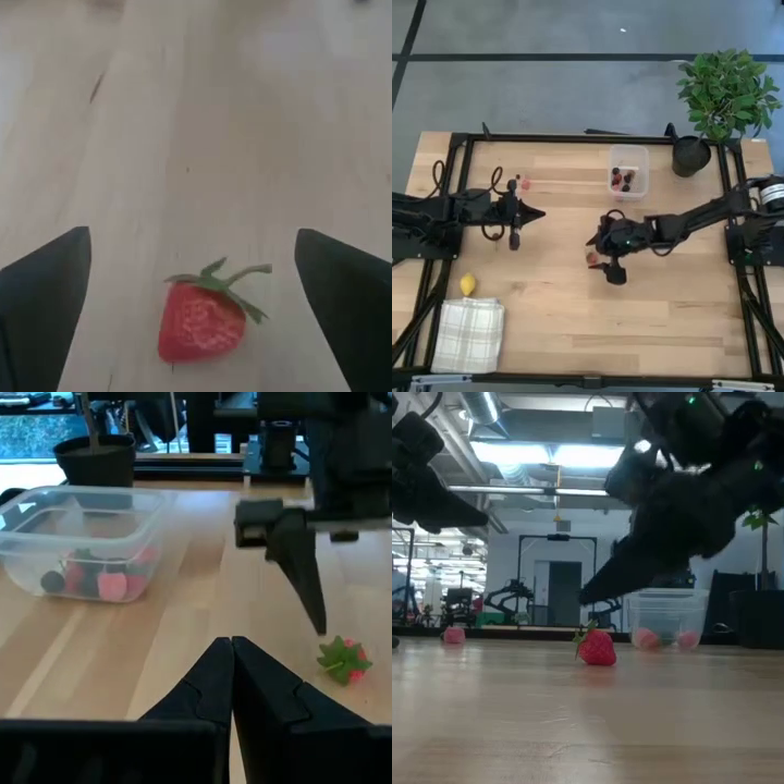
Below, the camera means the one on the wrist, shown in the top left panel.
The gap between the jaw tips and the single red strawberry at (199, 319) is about 32 mm.
